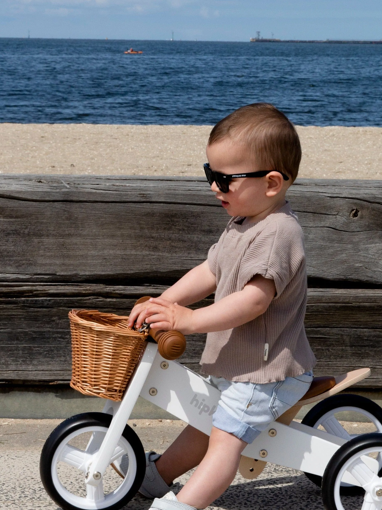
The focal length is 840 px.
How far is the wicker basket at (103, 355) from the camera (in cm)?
235.9
